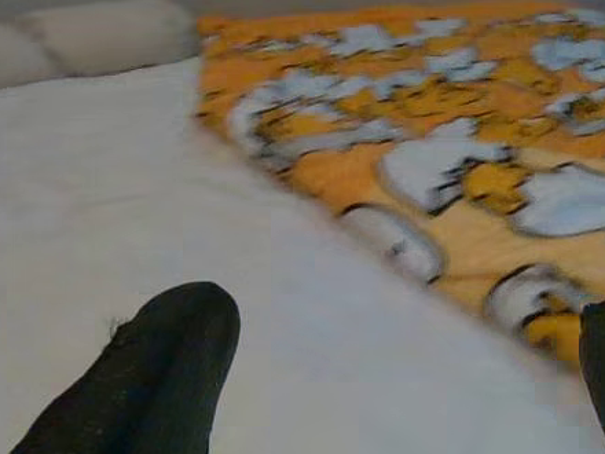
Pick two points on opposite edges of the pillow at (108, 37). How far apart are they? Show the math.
True span ≈ 26.5 cm
Edges: (44, 45), (194, 27)
Apparent span = sqrt((194 - 44)^2 + (45 - 27)^2) = 151 px
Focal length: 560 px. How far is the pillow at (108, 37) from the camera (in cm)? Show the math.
Depth = focal length * true span / apparent span = 560 * 26.5 / 151 = 98.3 cm
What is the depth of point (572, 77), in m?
0.839
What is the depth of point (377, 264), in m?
0.487
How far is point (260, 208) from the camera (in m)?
0.579
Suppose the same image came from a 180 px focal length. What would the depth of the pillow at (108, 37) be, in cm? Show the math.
Depth = focal length * true span / apparent span = 180 * 26.5 / 151 = 31.6 cm
